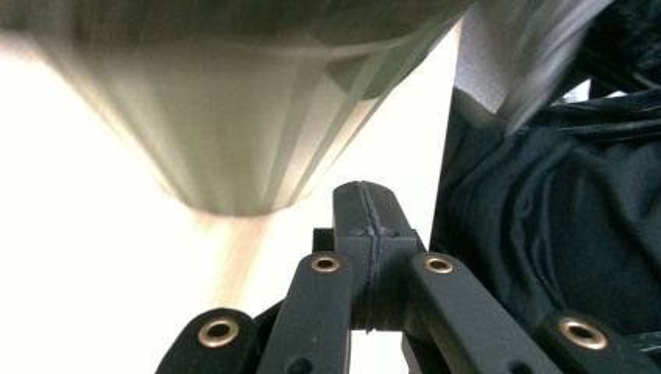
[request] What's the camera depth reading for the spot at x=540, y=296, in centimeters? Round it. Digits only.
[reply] 32
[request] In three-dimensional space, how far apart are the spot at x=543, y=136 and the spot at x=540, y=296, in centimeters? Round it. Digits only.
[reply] 22
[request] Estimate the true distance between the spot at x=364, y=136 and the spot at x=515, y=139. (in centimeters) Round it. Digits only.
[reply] 27
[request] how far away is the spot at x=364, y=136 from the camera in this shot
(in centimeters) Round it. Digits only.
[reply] 28
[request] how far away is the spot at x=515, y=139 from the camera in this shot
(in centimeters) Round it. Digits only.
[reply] 45
